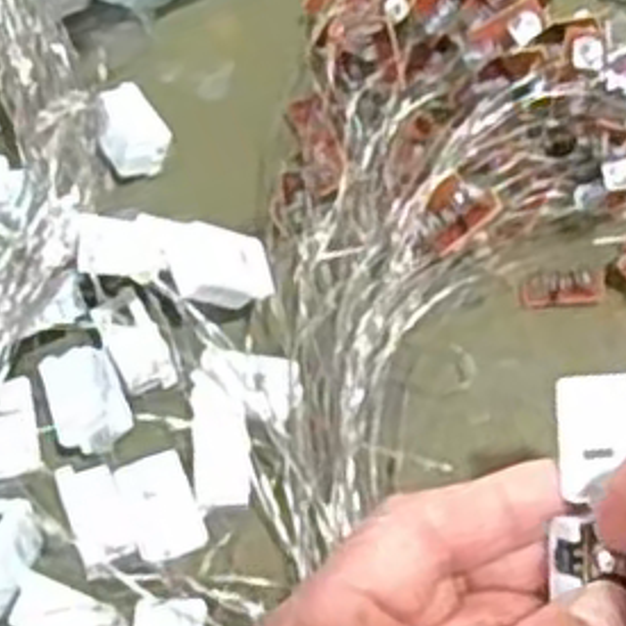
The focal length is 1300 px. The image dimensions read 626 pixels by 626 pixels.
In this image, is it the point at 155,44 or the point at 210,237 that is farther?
the point at 155,44

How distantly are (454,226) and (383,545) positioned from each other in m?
0.11

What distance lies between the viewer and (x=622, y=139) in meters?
0.35

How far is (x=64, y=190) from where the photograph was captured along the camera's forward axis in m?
0.34

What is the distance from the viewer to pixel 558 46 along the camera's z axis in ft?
1.20

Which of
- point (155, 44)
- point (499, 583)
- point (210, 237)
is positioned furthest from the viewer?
point (155, 44)

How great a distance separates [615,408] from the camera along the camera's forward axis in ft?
0.93

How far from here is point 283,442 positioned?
0.33 m

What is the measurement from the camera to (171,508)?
327 mm

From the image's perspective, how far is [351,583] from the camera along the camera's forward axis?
26.6 cm

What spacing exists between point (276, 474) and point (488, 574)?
6.3 centimetres

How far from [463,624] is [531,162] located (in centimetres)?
13.8

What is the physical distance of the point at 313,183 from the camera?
37.7cm

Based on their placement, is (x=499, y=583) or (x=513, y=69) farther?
(x=513, y=69)

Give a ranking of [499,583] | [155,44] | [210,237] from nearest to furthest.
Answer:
[499,583], [210,237], [155,44]

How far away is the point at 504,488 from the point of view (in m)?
0.28

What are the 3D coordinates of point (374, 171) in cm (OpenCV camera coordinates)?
(1.8, -4.1, 37.3)

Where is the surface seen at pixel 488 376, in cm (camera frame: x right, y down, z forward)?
(4.8, 1.7, 35.6)

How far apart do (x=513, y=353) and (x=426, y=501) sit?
9.1cm

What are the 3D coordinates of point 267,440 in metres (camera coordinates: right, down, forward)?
(-0.012, 0.032, 0.333)

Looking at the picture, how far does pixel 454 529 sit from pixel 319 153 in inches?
5.55

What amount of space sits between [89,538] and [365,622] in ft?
0.30
